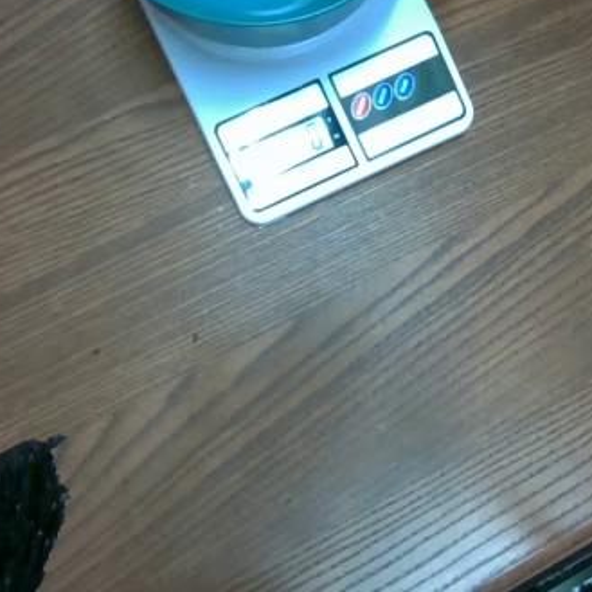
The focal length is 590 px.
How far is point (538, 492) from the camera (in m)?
0.35
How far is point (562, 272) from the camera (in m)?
0.36
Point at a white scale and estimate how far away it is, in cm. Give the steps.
Position in the image: (319, 108)
Edges: (194, 116), (427, 7)
Apparent size = sqrt((427 - 194)**2 + (116 - 7)**2) = 257 px
Actual size ~ 15.2 cm
Distance = focal length * actual size / apparent size = 590 * 15.2 / 257 = 34.9 cm
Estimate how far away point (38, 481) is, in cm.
8.9
